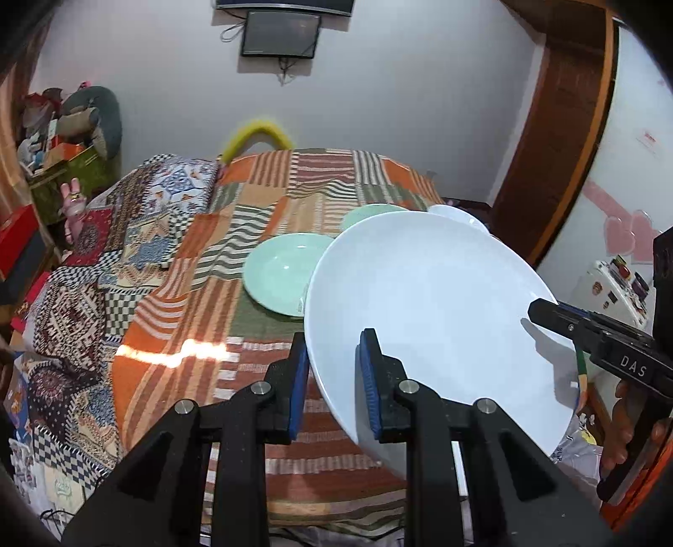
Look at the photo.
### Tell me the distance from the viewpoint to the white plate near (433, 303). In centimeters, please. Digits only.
16.0

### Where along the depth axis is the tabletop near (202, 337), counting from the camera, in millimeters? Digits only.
288

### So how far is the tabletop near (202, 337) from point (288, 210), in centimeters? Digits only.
34.9

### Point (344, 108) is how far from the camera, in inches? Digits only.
53.6

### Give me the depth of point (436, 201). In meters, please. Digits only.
0.786

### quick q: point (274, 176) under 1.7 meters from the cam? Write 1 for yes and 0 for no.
1

